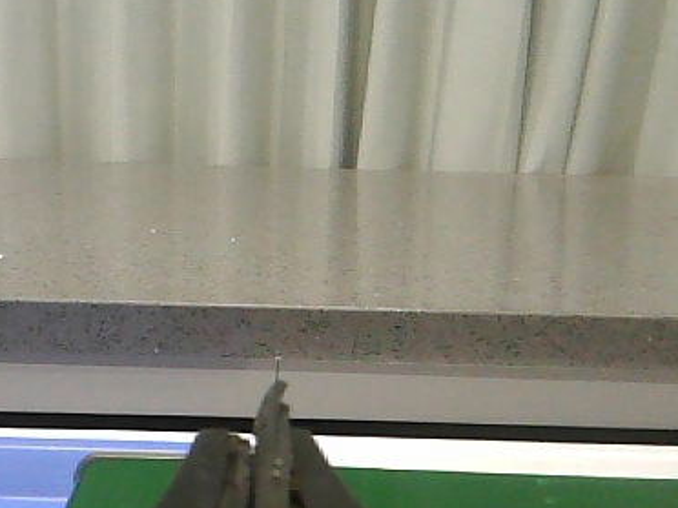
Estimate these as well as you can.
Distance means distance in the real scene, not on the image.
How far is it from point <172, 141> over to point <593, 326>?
747 millimetres
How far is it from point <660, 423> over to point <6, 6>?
908 millimetres
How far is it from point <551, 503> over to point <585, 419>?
247 millimetres
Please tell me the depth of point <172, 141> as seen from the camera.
1224 millimetres
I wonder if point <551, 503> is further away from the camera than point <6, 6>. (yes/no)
no
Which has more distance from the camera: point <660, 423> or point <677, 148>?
point <677, 148>
